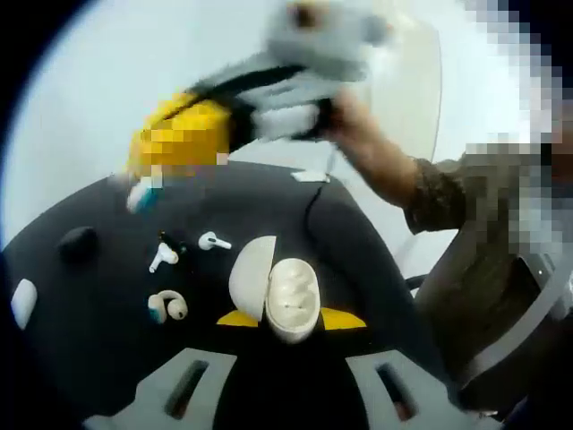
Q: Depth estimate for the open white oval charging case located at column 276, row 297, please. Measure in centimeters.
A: approx. 8.5 centimeters
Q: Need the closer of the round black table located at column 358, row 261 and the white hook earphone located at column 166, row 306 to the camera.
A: the white hook earphone
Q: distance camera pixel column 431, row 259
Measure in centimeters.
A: approx. 80.4 centimeters
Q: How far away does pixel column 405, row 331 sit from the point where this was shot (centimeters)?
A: approx. 11.0 centimeters
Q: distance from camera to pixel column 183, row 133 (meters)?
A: approx. 0.063 meters
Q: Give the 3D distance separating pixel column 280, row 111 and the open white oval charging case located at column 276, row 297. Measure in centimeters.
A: approx. 9.3 centimeters
